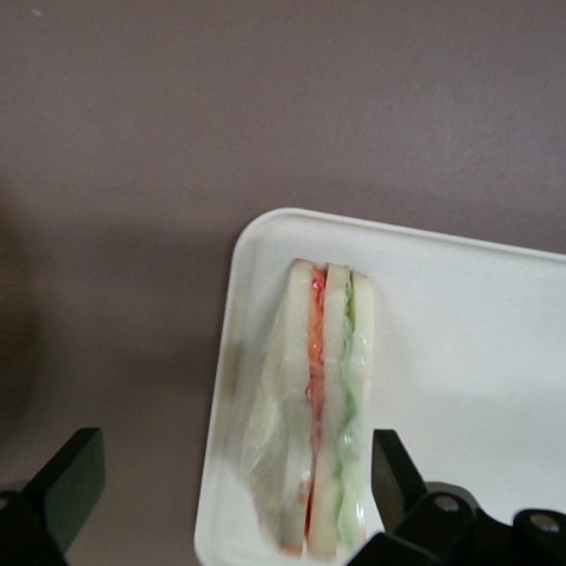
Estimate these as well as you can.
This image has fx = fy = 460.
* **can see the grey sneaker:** no
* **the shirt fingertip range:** no shirt in view
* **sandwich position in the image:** <322, 414>
